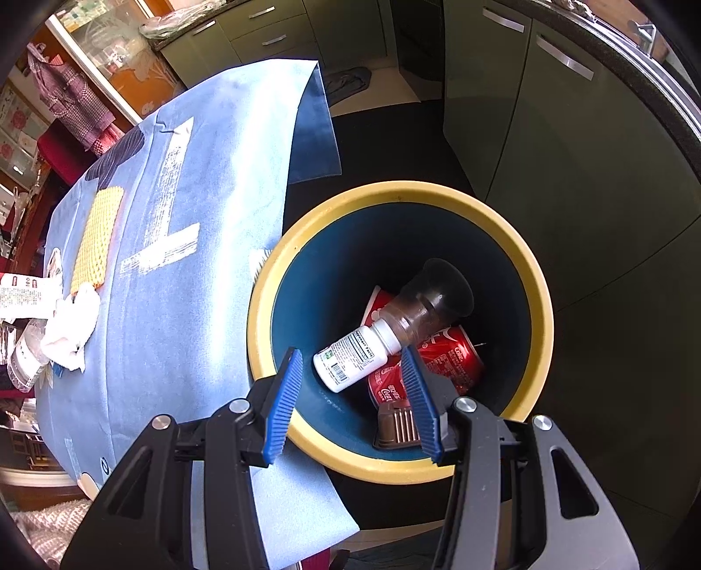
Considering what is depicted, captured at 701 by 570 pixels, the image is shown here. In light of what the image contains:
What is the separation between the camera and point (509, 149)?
19.51 inches

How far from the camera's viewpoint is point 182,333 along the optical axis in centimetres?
15.8

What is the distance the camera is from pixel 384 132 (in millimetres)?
1049

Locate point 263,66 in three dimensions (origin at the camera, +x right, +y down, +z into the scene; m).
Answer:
(-0.112, -0.294, 0.251)

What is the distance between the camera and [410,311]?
26.5cm

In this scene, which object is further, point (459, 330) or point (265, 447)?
point (459, 330)

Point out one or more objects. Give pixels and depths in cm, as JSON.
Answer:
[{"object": "red can", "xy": [451, 350], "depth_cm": 23.0}, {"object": "dark cup", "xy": [428, 303], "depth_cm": 26.5}, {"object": "bin", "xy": [504, 246], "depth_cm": 18.7}, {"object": "brown pod", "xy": [396, 427], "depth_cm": 18.2}, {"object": "white bottle", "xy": [355, 355], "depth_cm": 25.0}]

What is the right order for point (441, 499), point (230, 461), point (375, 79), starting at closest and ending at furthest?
point (230, 461)
point (441, 499)
point (375, 79)

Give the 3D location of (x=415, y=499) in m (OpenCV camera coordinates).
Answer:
(0.202, 0.638, 0.620)

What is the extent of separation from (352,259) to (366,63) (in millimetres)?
1719

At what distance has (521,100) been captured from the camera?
0.360 meters

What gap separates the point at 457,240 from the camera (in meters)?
0.226

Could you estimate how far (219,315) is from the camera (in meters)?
0.161

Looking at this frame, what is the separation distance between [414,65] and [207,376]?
4.453 ft

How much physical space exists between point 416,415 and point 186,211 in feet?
0.734

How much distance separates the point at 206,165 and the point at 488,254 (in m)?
0.264

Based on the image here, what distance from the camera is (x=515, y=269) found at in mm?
183

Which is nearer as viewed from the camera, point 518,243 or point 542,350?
point 542,350
